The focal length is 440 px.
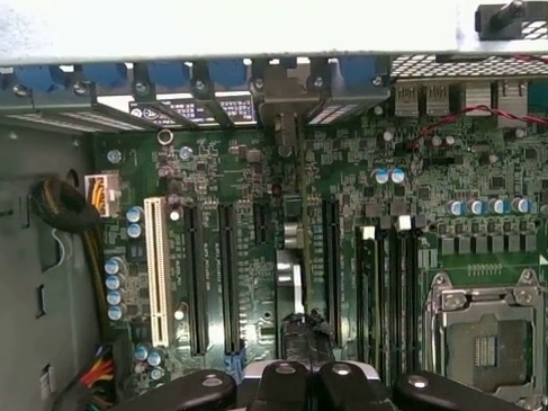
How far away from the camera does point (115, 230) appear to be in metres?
0.26

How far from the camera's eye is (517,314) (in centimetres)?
26.9

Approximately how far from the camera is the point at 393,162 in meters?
0.26

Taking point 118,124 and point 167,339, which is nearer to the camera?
point 118,124

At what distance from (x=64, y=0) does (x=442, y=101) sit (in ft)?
0.66

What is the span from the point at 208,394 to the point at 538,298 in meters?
0.25

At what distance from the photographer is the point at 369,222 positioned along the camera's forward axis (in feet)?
0.87

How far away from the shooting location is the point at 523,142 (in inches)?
10.40

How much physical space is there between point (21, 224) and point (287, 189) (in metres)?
0.14

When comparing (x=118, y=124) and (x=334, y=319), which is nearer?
(x=118, y=124)

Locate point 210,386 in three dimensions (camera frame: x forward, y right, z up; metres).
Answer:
(0.095, -0.013, -0.038)

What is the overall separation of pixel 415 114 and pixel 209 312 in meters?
0.17

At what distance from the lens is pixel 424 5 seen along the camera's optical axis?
0.362ft

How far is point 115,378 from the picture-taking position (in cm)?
24.7

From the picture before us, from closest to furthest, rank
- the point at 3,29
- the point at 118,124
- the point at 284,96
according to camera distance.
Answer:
the point at 3,29 → the point at 284,96 → the point at 118,124

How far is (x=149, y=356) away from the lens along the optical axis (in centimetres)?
26.4

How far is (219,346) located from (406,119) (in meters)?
0.18

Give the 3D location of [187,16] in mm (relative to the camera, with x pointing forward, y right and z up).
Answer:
(109, -21, 47)

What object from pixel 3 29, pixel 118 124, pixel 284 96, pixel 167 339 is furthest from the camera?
pixel 167 339

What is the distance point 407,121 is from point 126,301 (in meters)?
0.20

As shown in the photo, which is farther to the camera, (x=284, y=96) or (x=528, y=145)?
(x=528, y=145)

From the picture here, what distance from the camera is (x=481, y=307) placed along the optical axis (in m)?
0.27

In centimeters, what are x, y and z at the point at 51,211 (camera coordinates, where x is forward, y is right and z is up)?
(19.9, -9.9, -0.2)
